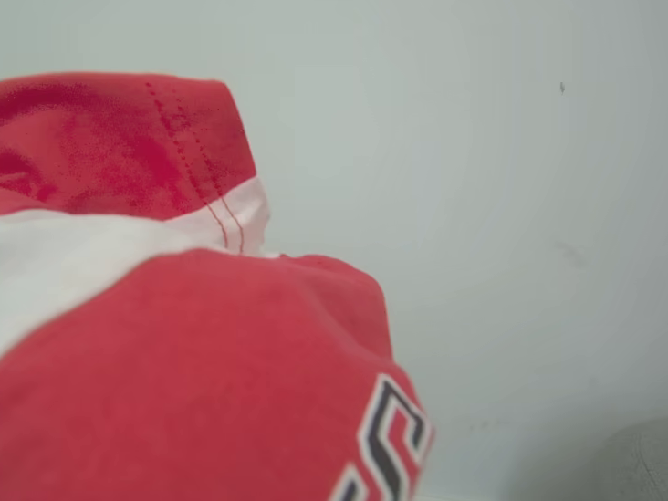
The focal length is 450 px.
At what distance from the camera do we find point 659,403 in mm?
553

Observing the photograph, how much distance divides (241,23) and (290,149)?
0.145 meters

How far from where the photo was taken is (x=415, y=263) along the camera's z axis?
0.542 m

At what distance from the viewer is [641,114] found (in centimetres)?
46.5

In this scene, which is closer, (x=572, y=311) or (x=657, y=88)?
(x=657, y=88)

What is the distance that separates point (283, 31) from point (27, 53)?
0.352 metres

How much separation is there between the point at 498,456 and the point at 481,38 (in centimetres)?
49.4

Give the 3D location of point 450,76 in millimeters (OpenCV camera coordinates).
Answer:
(109, -171, 476)

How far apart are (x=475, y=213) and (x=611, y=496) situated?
277 millimetres

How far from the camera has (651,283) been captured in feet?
1.683

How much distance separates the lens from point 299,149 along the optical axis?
518mm

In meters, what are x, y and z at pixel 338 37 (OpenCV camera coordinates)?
(0.001, -0.219, 0.477)

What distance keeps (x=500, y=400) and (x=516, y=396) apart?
18 mm

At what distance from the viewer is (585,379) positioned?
0.558 metres

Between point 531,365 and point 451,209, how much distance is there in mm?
209

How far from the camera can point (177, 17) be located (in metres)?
0.489

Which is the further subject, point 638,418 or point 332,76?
point 638,418

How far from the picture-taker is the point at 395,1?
1.510 ft

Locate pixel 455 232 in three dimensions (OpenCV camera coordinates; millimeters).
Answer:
(127, -19, 524)

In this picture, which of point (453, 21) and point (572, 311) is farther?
point (572, 311)

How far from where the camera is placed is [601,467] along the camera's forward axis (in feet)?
1.394
